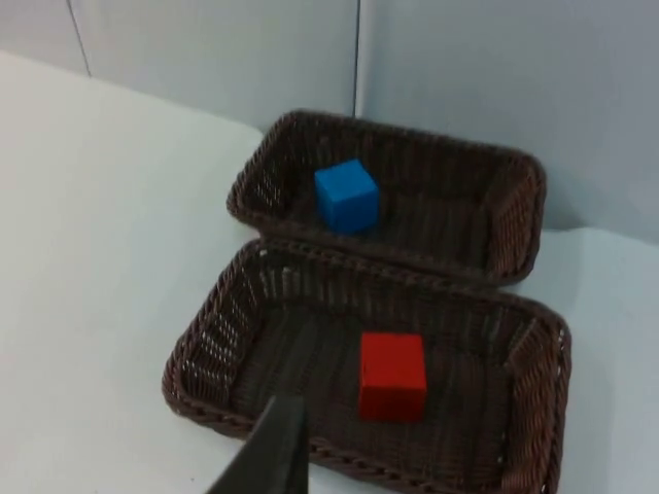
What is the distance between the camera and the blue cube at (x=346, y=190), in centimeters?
approx. 61.2 centimeters
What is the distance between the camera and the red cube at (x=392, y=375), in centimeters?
approx. 47.6 centimeters
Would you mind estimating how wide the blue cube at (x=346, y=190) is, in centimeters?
approx. 6.2 centimeters
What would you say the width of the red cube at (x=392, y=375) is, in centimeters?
approx. 4.9 centimeters
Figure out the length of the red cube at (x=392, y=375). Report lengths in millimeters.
approx. 69 millimeters
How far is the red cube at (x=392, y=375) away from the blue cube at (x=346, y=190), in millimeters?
approx. 210 millimeters
